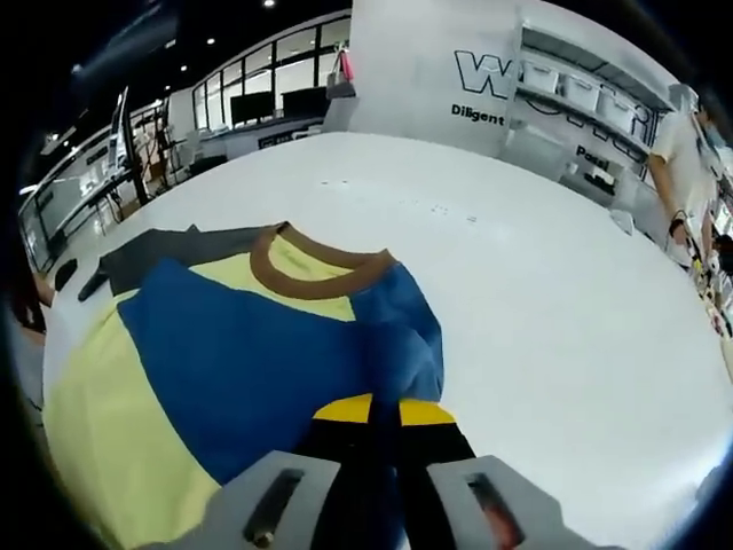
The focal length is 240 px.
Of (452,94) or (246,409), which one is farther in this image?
(452,94)

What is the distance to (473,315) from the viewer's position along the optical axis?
0.556 feet

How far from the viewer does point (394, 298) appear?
0.162 meters

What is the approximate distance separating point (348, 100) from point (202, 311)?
220.8 centimetres

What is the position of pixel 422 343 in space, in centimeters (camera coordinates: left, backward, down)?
(-2.1, -11.7, 2.8)

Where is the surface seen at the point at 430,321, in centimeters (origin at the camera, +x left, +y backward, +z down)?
(-3.1, -14.9, 2.1)

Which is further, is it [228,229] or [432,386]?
[228,229]

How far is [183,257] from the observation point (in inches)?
7.86

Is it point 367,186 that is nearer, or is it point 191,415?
point 191,415

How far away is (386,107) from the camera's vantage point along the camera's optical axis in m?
2.032

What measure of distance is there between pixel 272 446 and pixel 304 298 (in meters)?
0.105

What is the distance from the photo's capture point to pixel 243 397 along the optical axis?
10.9 centimetres

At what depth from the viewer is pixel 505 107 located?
157.5cm

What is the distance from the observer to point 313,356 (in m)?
0.131

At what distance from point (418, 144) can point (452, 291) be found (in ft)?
2.274

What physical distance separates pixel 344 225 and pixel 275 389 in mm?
187

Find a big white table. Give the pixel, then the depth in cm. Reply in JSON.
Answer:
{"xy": [550, 298], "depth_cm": 18.7}

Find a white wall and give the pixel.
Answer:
(424, 69)

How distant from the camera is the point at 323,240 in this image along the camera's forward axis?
233 mm
